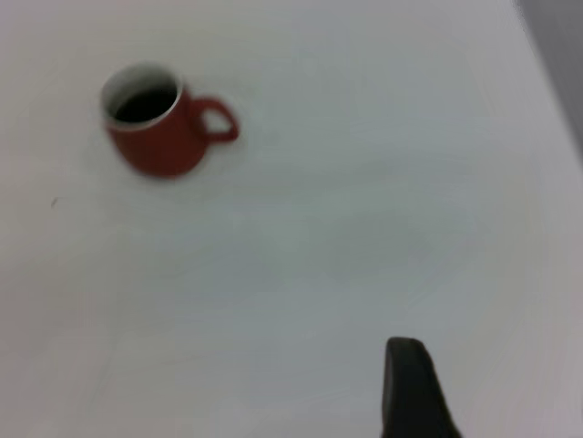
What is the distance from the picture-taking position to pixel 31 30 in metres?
0.702

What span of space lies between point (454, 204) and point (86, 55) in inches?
18.25

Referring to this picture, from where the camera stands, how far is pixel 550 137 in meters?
0.578

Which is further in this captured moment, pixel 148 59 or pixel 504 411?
pixel 148 59

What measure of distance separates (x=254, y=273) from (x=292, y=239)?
5.0 centimetres

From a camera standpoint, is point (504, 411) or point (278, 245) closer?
point (504, 411)

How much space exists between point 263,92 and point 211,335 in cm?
28.7

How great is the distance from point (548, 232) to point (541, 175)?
0.064m

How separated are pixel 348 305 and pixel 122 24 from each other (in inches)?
18.11

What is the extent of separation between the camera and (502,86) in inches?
24.25

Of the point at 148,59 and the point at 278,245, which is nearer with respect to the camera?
the point at 278,245

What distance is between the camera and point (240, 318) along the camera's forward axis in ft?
1.644

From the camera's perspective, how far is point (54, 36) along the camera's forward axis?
2.276ft

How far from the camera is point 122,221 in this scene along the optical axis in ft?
1.831

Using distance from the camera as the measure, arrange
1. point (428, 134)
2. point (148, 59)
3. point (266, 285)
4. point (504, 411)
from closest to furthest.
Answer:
1. point (504, 411)
2. point (266, 285)
3. point (428, 134)
4. point (148, 59)

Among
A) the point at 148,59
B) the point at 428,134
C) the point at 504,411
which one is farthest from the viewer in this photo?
the point at 148,59

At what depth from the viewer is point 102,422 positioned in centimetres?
46.4

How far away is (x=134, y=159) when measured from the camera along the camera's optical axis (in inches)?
21.26

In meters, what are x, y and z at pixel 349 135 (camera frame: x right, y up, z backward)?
(0.067, 0.095, -0.595)

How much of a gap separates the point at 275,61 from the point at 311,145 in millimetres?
131

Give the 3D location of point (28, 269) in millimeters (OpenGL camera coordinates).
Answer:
(-248, -44, -538)

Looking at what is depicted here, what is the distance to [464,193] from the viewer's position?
0.552 m

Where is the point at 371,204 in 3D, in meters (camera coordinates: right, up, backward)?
(0.084, 0.019, -0.552)
